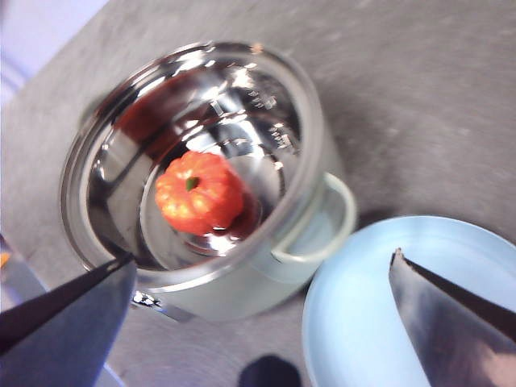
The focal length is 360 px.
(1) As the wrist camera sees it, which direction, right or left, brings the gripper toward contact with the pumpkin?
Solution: Left.
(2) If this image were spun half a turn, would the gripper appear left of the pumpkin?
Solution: Yes.
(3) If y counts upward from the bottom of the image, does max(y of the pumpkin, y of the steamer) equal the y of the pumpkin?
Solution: Yes.
